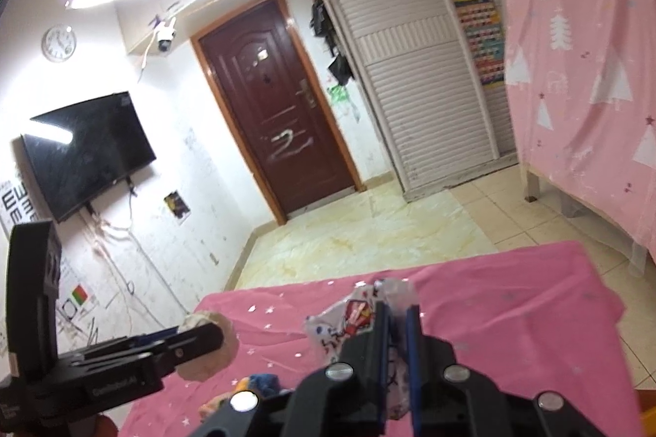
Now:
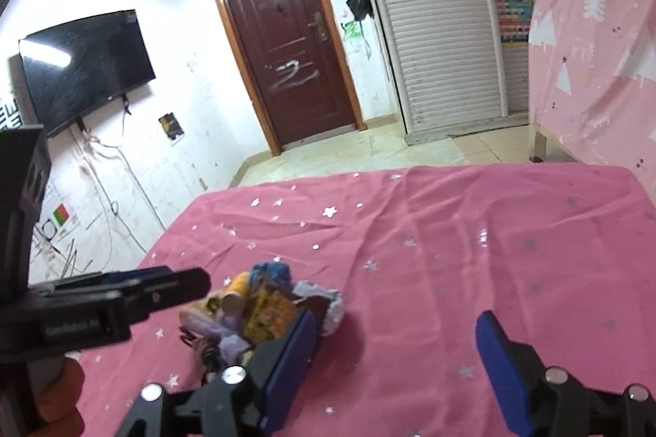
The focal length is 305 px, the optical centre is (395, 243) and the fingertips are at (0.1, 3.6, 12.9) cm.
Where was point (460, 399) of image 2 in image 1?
out of view
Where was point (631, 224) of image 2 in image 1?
[566, 311]
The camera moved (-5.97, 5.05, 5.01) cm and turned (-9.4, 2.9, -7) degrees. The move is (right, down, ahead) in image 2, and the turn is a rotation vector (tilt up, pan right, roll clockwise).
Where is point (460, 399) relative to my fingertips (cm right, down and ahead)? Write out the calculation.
Match in image 1: out of view, so can't triangulate
Depth ≈ 13.4 cm
Right of the camera ≈ 3.2 cm
Down from the camera ≈ 7.7 cm
Offset = (right, down, depth) − fingertips = (3.2, 7.7, 13.4) − (0.1, 3.6, 12.9) = (3.1, 4.1, 0.5) cm
If I closed now, would that point be between the fingertips? no
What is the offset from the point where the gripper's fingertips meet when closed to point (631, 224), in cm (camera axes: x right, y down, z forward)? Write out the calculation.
Match in image 1: (566, 311)
Lens distortion: too large to triangulate
Depth ≈ 18.7 cm
Right of the camera ≈ 18.6 cm
Down from the camera ≈ -1.5 cm
Offset = (right, down, depth) − fingertips = (18.6, -1.5, 18.7) − (0.1, 3.6, 12.9) = (18.5, -5.1, 5.8) cm
If I closed now, would that point be between the fingertips? no
